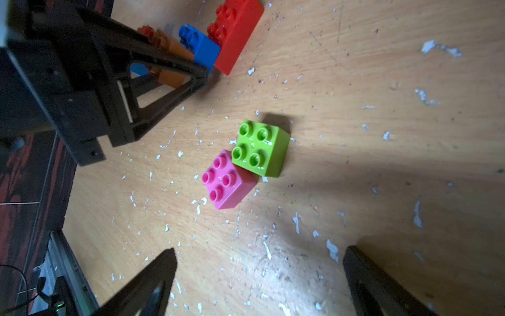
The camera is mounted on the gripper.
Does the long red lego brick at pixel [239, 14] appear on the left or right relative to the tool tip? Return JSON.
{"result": "left"}
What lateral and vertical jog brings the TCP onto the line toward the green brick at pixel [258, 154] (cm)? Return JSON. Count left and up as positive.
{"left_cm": -0.2, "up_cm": 3.9}
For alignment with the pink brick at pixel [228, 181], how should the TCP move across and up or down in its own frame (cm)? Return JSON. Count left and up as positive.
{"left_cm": 2.0, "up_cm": 1.5}
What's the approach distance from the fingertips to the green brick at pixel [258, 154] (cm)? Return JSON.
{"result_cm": 3.9}
